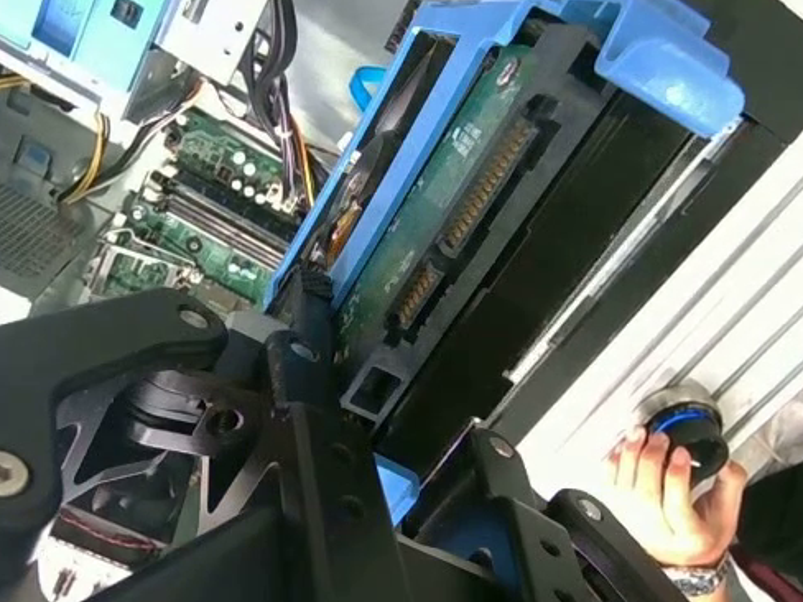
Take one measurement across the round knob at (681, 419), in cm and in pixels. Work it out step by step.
True span ≈ 7.4 cm
Edge pixels: (659, 390), (719, 467)
Span in pixels = sqrt((719 - 659)^2 + (467 - 390)^2) = 98 px
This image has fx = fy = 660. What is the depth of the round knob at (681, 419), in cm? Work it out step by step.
Depth = focal length * true span / span in pixels = 660 * 7.4 / 98 = 49.8 cm
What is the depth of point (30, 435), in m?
0.072
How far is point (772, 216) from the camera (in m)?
0.466
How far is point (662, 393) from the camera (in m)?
0.535
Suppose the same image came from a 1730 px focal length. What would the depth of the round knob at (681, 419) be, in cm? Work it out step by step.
Depth = focal length * true span / span in pixels = 1730 * 7.4 / 98 = 130.6 cm
